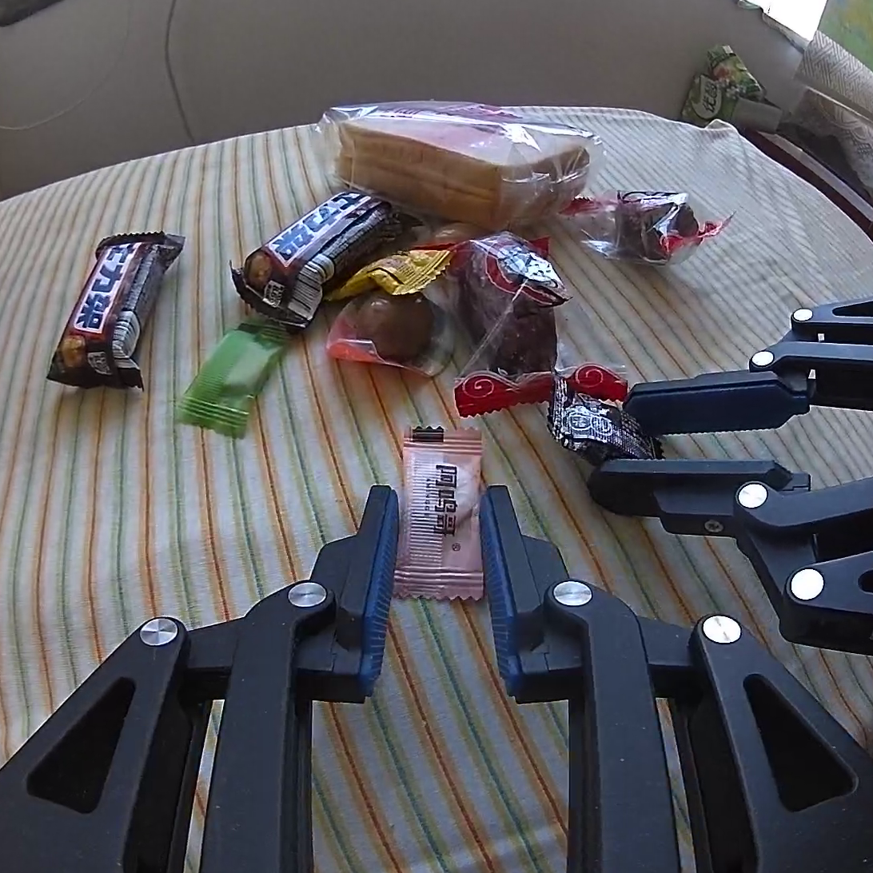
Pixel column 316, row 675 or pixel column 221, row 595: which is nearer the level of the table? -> pixel column 221, row 595
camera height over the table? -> 121 millimetres
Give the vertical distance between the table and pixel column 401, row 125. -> 43 millimetres
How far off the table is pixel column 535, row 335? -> 21 millimetres
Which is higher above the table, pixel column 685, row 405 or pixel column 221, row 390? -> pixel column 685, row 405
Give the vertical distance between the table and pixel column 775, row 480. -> 42 millimetres
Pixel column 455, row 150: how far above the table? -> 42 millimetres
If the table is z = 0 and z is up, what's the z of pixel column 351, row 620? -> 37 millimetres
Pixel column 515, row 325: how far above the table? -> 24 millimetres
